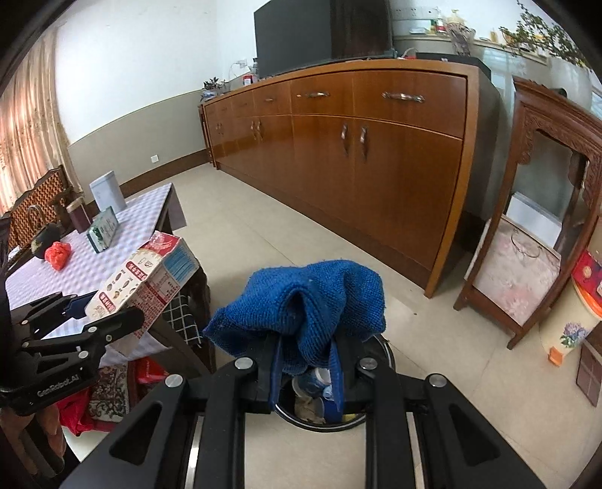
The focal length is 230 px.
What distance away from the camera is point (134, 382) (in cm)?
44.6

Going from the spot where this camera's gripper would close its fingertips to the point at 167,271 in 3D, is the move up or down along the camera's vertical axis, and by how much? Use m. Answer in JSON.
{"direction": "up", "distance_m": 0.027}

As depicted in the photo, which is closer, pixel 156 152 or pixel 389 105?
pixel 389 105

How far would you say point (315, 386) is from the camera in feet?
1.478

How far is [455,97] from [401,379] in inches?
25.09

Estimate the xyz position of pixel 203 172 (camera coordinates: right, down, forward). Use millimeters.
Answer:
(-1106, -964, 2257)

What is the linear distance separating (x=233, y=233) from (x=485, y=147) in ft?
3.926

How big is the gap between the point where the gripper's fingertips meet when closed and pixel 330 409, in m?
0.413

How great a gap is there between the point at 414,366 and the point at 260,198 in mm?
1329

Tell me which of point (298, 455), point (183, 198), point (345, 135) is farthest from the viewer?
point (183, 198)

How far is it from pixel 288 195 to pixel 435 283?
924 millimetres

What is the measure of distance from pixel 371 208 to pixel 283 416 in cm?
73.5

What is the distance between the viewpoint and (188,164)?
2434 millimetres

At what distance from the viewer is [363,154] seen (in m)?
0.725

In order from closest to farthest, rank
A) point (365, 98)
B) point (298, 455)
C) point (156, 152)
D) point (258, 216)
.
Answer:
point (298, 455)
point (365, 98)
point (258, 216)
point (156, 152)

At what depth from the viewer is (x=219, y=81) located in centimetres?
189.0

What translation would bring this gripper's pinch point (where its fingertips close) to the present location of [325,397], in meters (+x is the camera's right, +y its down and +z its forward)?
(0.046, 0.262, 0.304)

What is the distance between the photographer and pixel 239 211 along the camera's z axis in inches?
54.55

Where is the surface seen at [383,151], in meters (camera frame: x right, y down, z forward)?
(0.258, -0.345, 0.650)

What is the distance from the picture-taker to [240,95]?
1.176 m

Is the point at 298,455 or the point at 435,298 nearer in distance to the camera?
the point at 298,455

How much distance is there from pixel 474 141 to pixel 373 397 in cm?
61.9

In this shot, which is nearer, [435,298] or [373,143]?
[373,143]

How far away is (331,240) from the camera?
3.481 ft

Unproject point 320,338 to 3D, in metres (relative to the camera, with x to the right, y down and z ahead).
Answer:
(0.007, 0.032, 0.090)

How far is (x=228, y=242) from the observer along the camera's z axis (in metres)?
1.131

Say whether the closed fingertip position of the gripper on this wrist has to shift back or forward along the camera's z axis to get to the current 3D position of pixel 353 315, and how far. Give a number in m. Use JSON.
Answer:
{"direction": "back", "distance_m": 0.023}
